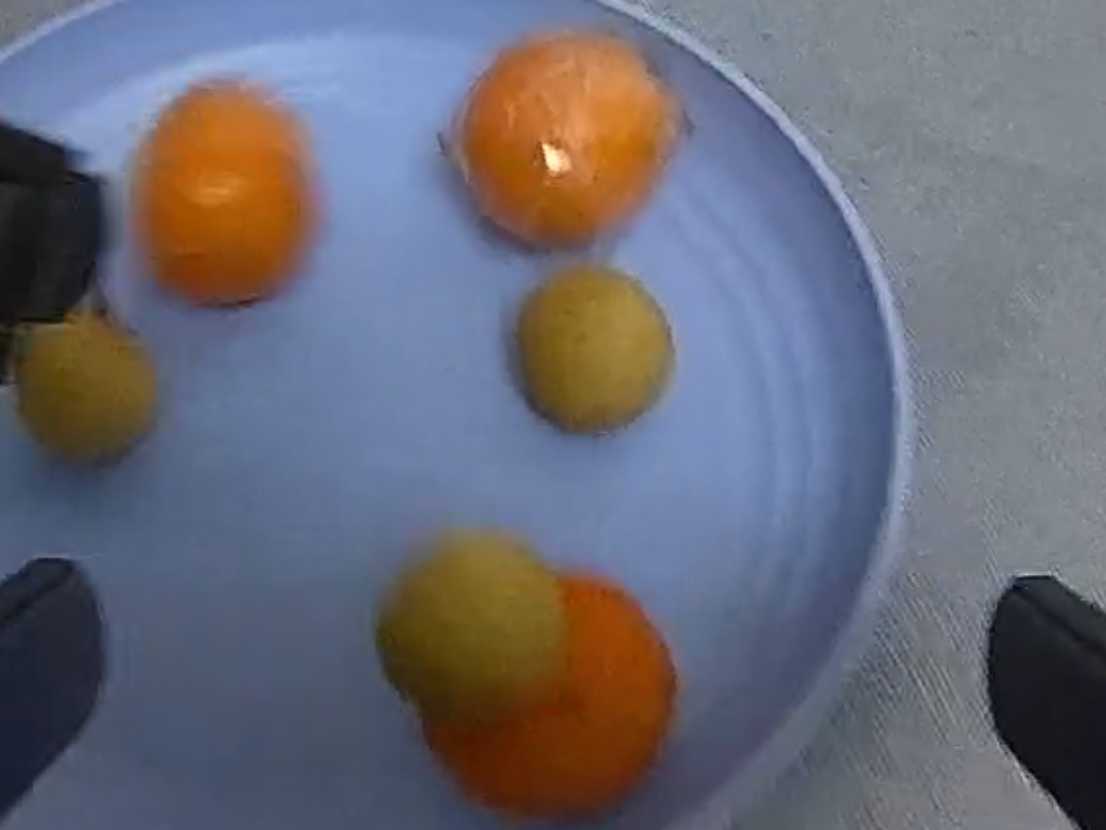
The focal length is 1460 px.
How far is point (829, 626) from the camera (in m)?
0.210
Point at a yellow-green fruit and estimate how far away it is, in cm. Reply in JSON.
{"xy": [587, 331], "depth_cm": 24.3}
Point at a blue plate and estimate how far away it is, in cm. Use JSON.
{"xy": [253, 805], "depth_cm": 21.0}
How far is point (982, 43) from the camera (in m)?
0.306
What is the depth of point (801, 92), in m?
0.299
